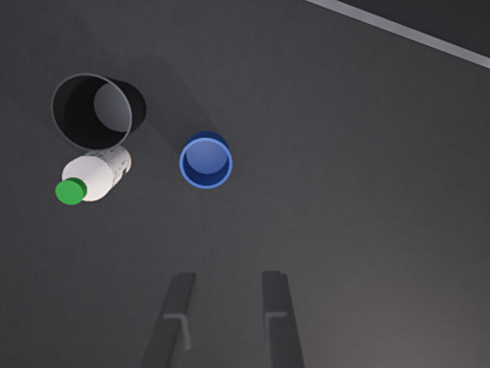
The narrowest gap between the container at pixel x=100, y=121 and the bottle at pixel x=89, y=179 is 0.6 inches.
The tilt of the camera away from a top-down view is 20 degrees.
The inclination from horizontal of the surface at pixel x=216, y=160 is 0 degrees.
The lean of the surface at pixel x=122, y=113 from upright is 90 degrees.
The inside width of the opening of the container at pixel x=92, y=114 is 3.5 inches.
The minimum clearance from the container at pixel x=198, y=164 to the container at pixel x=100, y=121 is 2.8 inches.
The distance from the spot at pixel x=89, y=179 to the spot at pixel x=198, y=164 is 7.1 inches.
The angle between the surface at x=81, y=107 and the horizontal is 87 degrees.
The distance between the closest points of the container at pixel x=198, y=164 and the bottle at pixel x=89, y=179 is 3.5 inches.
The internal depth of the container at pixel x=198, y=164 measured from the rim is 2.5 inches.
